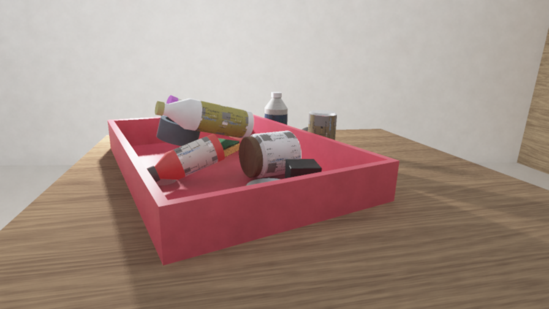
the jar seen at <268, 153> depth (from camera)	62.8 centimeters.
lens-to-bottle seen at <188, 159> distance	59.6 centimeters.
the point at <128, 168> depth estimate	57.4 centimeters.
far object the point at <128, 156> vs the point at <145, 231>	The point at <128, 156>.
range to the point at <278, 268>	38.5 centimeters.
